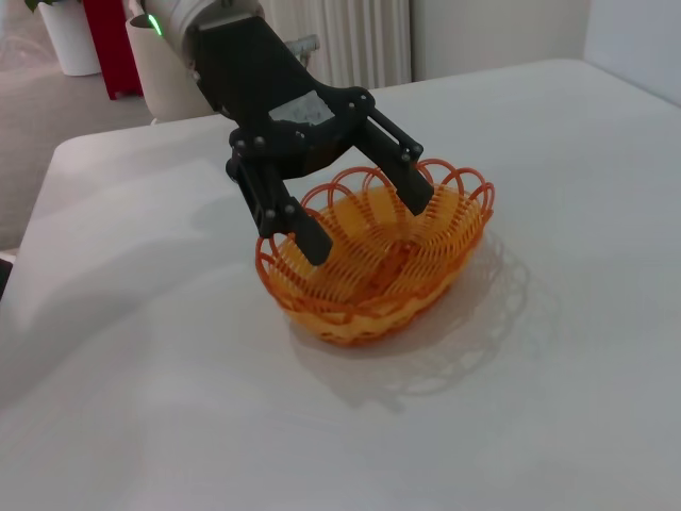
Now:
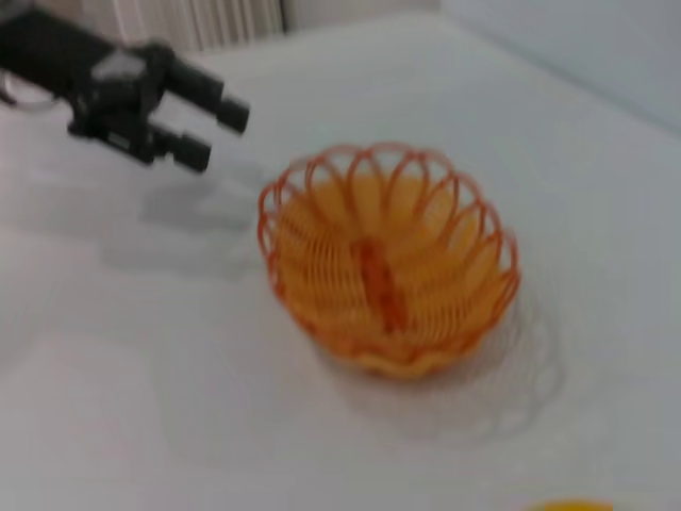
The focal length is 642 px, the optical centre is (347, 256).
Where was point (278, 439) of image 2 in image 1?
[429, 433]
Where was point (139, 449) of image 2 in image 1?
[302, 428]
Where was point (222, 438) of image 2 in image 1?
[377, 426]
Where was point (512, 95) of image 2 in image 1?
[659, 144]
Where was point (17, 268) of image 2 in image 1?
[193, 269]
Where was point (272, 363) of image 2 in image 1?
[422, 367]
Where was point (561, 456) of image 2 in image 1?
out of view
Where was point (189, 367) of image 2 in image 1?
[345, 363]
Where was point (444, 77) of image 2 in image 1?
[587, 125]
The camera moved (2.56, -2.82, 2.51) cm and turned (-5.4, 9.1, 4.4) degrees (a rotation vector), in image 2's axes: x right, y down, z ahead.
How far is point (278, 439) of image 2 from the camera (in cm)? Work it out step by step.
Match in image 1: (429, 433)
Lens distortion: small
Without the rotation = (429, 433) rotated by (5.4, -9.1, -4.4) degrees = (337, 365)
Shift in y = 365 - 439 = -74 px
Pixels from centre = 365 - 256 = 109 px
Depth = (focal length * move down - pixels from centre * move ahead) / shift = (642 * (-2.82) - 109 * 2.51) / (-74) = (-1810.44 - 273.59) / (-74) = -2084.03 / (-74) = 28.2 cm
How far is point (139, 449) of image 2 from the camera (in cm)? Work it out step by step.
Match in image 1: (302, 428)
Lens distortion: small
Without the rotation = (302, 428) rotated by (5.4, -9.1, -4.4) degrees = (211, 374)
Shift in y = 374 - 449 = -75 px
Pixels from centre = 374 - 256 = 118 px
Depth = (focal length * move down - pixels from centre * move ahead) / shift = (642 * (-2.82) - 118 * 2.51) / (-75) = (-1810.44 - 296.18) / (-75) = -2106.62 / (-75) = 28.1 cm
